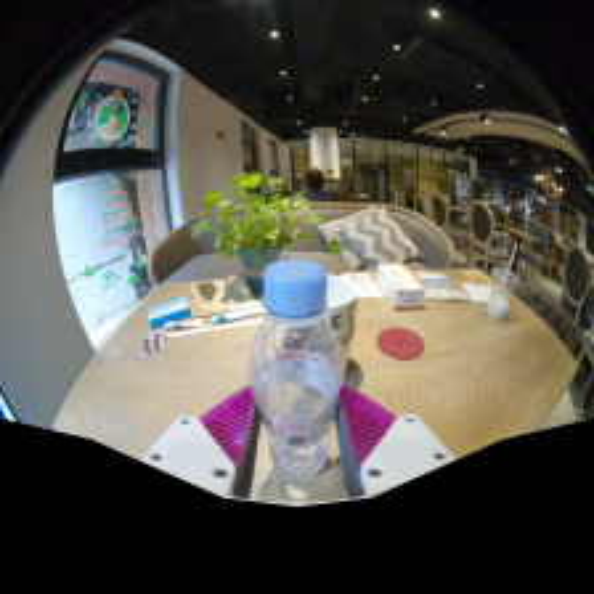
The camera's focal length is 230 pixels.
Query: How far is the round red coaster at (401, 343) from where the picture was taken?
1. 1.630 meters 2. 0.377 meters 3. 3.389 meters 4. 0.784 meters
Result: 2
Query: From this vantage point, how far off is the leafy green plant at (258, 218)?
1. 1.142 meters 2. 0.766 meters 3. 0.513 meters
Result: 3
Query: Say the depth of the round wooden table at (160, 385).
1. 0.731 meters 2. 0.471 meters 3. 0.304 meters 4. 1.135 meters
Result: 3
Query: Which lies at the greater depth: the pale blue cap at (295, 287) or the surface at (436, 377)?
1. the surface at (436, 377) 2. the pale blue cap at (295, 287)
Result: 1
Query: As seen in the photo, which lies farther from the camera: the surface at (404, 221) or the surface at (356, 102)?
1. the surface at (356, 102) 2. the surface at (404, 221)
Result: 1
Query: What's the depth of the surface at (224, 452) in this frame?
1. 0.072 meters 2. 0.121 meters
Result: 1
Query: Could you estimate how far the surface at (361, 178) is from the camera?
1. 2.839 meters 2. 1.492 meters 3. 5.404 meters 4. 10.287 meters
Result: 3
